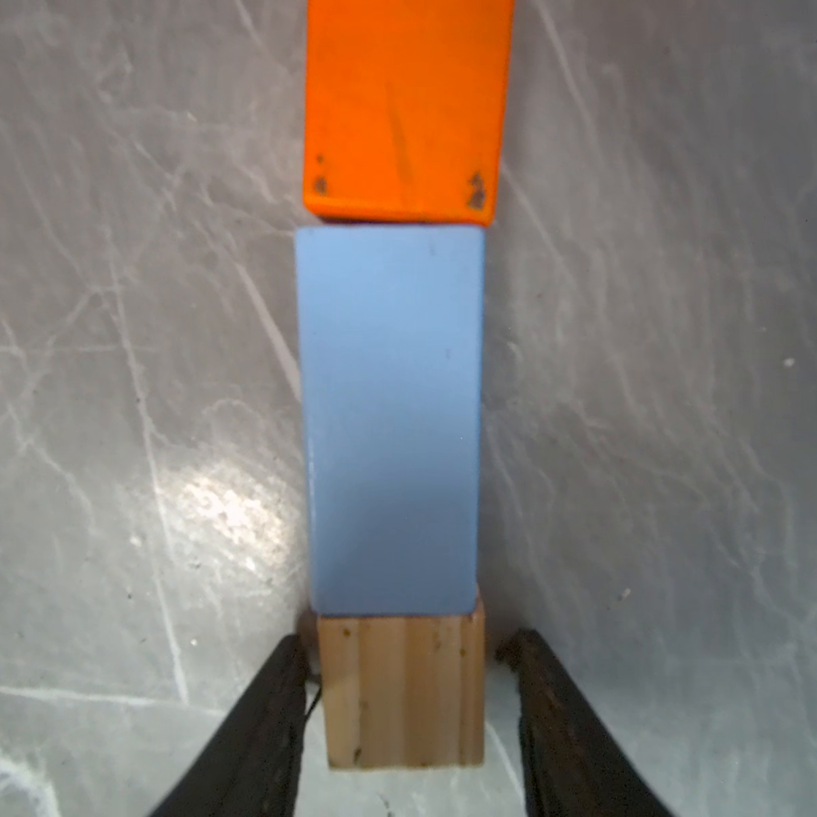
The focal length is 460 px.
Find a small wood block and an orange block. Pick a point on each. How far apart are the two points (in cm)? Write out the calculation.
Small wood block: pixel (404, 693), depth ≈ 8.2 cm
Orange block: pixel (404, 106), depth ≈ 6.6 cm
Difference across the image ≈ 8.9 cm
Depth difference = 8.2 - 6.6 = 1.6 cm
Distance = √(difference across the image² + depth difference²) = √(8.9² + 1.6²) = 9.0 cm
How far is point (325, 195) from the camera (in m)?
0.068
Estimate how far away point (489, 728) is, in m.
0.101
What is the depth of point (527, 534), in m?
0.092
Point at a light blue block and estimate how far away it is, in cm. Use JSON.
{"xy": [392, 424], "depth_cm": 7.3}
